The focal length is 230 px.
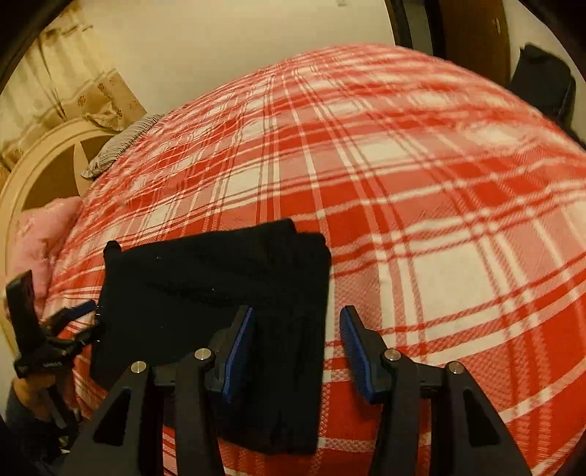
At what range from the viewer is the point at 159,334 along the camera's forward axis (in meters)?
0.14

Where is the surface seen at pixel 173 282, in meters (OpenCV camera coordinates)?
(-0.098, 0.024, 0.160)

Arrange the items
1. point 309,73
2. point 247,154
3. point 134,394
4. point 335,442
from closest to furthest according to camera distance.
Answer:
point 134,394, point 335,442, point 247,154, point 309,73

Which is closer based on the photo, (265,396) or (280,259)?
(265,396)

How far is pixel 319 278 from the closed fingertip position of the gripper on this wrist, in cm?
2.8

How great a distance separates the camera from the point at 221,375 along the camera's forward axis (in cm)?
6.6

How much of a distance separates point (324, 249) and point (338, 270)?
0.059 feet

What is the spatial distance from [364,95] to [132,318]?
474 mm

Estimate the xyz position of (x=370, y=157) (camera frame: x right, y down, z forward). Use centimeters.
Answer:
(7.9, -10.0, 21.3)

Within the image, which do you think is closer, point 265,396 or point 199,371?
point 199,371

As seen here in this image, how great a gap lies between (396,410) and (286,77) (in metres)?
0.83

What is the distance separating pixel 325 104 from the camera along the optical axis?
0.34 meters

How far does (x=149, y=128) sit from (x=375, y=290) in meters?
1.61

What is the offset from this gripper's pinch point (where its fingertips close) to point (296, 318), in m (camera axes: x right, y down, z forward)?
(-0.001, 0.003, 0.001)

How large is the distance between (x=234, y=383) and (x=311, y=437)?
6.4 cm

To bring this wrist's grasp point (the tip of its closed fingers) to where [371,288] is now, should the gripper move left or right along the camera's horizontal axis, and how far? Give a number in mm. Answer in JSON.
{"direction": "right", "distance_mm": 44}

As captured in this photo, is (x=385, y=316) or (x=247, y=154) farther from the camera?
(x=247, y=154)

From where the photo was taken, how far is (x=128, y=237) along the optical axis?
309 millimetres

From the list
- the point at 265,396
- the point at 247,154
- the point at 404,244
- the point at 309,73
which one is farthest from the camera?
the point at 309,73

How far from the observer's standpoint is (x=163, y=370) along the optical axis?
0.218 feet

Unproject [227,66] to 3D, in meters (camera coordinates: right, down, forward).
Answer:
(-0.624, -1.700, 1.458)

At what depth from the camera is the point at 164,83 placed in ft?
4.61

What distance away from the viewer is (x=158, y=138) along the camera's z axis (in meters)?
0.68

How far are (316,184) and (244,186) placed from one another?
9.2cm

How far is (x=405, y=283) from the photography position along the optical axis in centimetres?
11.9

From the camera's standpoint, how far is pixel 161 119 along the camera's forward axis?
108.3cm

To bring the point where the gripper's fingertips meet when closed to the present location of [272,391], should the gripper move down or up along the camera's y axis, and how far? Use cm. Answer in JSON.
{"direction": "down", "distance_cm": 4.1}
